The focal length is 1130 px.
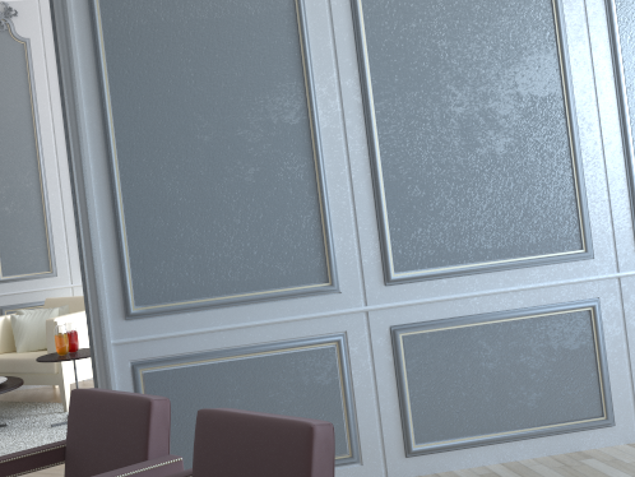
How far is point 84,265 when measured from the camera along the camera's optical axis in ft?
13.7

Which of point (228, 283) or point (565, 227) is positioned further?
point (565, 227)

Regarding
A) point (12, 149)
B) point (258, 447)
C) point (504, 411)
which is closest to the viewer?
point (258, 447)

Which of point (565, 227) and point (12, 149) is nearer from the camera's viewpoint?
point (565, 227)

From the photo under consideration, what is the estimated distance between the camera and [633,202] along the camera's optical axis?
4603 millimetres

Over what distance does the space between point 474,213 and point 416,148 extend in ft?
1.13

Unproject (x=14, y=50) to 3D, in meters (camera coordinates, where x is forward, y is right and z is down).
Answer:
(7.59, -2.08, -1.29)

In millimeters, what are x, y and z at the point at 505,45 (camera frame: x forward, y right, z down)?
(4482, 734, -760)

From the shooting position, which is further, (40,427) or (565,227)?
(40,427)

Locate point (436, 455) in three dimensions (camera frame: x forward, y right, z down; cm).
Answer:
(446, 45, 83)

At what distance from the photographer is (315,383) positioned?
4353mm

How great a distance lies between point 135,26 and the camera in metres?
4.18

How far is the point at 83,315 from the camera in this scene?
6.75m

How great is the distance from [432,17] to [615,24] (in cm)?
74

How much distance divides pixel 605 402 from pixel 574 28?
1474mm

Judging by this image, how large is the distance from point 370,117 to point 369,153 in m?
0.14

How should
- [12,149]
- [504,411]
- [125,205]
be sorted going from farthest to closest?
[12,149]
[504,411]
[125,205]

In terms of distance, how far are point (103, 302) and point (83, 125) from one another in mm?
663

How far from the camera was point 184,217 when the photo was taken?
13.9ft

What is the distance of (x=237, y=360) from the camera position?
14.1 feet

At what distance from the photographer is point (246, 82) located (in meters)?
4.27

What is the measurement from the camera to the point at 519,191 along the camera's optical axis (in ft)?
14.8

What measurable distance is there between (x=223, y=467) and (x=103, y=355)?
1.54 meters
